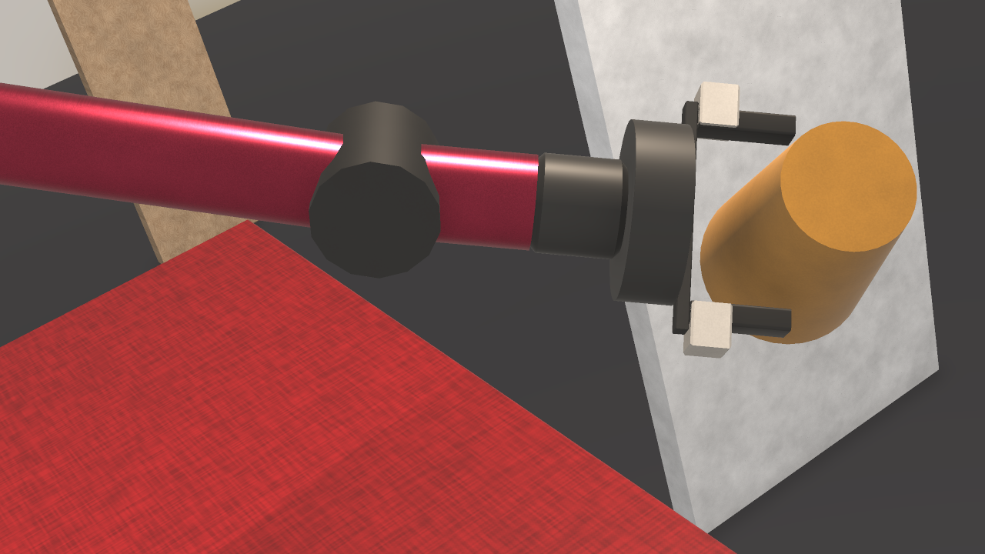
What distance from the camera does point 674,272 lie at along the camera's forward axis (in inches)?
24.59

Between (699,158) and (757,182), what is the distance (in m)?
1.40

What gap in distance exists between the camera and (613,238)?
63.7 cm

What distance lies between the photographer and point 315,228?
0.63 m

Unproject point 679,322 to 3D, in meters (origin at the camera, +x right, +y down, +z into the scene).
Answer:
(0.082, 0.020, 0.637)

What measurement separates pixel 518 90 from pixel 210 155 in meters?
3.32

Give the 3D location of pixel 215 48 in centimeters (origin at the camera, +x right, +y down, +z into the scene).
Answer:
(-90.7, -74.8, 476.9)

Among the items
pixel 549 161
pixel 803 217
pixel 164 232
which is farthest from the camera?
pixel 164 232

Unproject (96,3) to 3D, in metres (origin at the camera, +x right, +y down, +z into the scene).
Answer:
(-0.873, -0.604, 3.219)

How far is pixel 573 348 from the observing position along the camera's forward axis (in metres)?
2.82

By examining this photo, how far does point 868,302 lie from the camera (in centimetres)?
233.2

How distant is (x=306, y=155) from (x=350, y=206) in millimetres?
30

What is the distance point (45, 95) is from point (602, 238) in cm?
24.6

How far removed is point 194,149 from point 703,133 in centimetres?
22.9

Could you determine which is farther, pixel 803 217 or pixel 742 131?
pixel 742 131

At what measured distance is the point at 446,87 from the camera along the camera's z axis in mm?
4038

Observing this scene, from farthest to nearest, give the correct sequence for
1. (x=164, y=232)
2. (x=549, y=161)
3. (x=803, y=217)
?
(x=164, y=232) → (x=549, y=161) → (x=803, y=217)

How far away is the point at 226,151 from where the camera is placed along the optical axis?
62.1 centimetres

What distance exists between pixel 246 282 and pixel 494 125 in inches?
92.02

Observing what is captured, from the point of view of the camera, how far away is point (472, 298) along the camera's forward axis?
306.6cm

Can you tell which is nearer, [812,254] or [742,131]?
[812,254]

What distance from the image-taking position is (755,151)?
2.08 m
